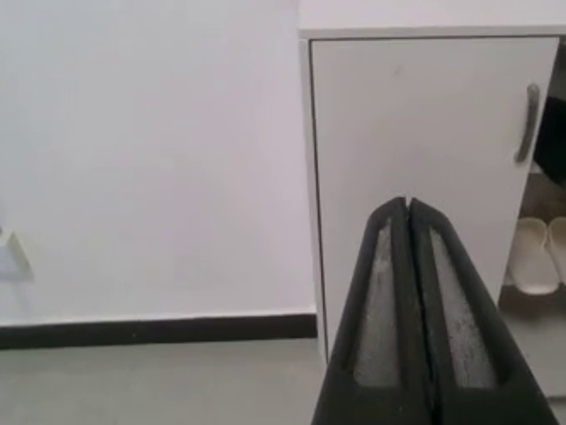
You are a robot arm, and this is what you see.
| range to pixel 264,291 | 1292 mm. |
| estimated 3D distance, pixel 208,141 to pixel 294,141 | 160 mm. |
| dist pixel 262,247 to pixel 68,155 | 405 mm. |
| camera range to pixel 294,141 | 1019 mm. |
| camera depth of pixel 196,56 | 960 mm. |
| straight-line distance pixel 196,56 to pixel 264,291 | 556 mm. |
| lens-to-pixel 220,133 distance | 1042 mm. |
